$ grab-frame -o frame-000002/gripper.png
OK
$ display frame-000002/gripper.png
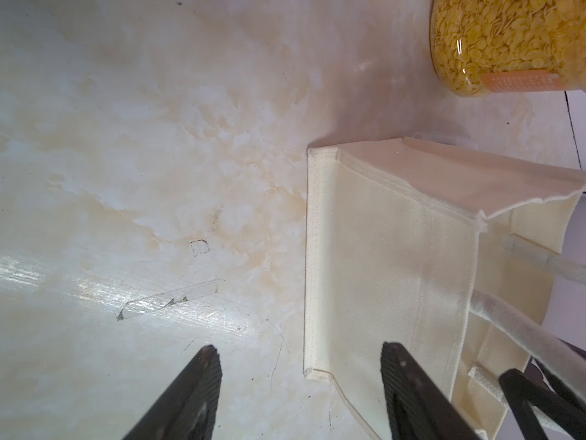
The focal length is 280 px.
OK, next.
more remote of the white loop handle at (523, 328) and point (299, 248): Point (299, 248)
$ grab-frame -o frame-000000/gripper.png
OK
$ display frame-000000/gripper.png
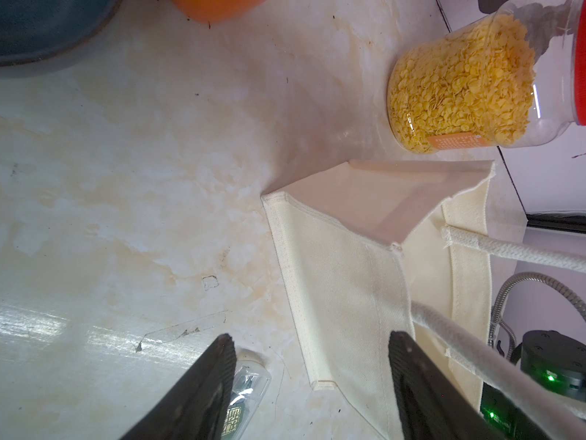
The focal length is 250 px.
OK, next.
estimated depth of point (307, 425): 30.8 centimetres
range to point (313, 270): 21.3 centimetres
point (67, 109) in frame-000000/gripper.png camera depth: 16.5 centimetres
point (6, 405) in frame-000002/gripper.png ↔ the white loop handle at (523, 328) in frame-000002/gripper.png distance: 28.6 centimetres
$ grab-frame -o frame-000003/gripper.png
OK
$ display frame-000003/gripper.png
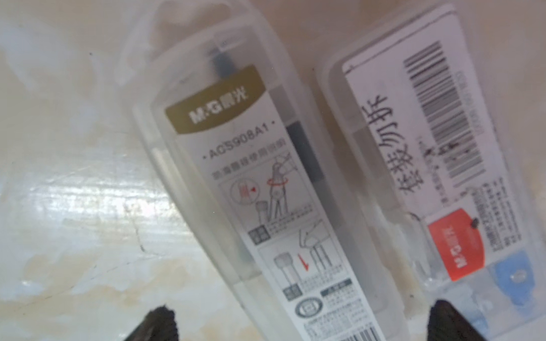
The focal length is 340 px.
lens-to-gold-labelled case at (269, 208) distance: 9.8 centimetres
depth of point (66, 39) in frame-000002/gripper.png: 14.5 centimetres
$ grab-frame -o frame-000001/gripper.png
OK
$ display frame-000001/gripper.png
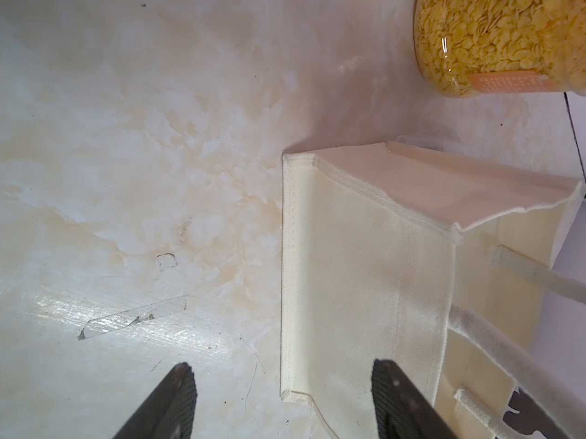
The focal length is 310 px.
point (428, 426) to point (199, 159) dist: 18.7 centimetres
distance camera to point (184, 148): 20.2 centimetres
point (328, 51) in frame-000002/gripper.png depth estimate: 22.3 centimetres
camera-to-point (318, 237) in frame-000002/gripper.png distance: 26.3 centimetres
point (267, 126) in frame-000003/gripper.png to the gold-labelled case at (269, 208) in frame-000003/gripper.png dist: 2.3 centimetres
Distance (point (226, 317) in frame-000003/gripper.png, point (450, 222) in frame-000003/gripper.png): 8.8 centimetres
